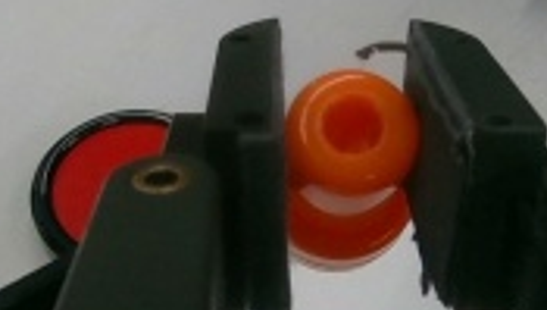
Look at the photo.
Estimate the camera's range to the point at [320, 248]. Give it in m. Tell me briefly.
The depth of the point at [320, 248] is 0.11 meters.

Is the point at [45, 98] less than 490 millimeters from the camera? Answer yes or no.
Yes.

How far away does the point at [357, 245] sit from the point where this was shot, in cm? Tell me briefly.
The point at [357, 245] is at a depth of 11 centimeters.

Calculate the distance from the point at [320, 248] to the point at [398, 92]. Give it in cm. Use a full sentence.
The actual distance between the point at [320, 248] and the point at [398, 92] is close to 3 centimeters.

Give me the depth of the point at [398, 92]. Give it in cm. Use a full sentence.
The point at [398, 92] has a depth from the camera of 10 centimeters.

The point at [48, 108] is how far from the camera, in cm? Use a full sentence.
The range from the camera to the point at [48, 108] is 27 centimeters.

